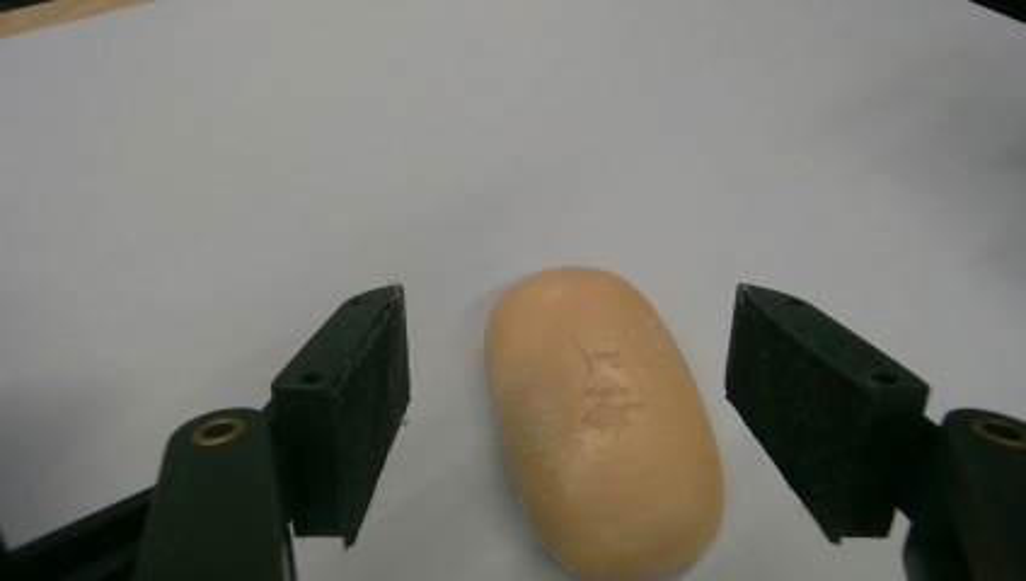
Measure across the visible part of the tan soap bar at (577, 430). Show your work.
Real span ~ 5.6 cm
Endpoints: (504, 451), (700, 395)
Span in pixels = sqrt((700 - 504)**2 + (451 - 395)**2) = 204 px
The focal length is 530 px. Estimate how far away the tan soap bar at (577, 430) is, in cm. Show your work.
Depth = focal length * real span / span in pixels = 530 * 5.6 / 204 = 14.5 cm
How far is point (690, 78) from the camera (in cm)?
26.6
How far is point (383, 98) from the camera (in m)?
0.249
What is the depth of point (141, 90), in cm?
24.7
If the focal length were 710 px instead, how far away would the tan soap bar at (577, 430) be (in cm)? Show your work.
Depth = focal length * real span / span in pixels = 710 * 5.6 / 204 = 19.5 cm
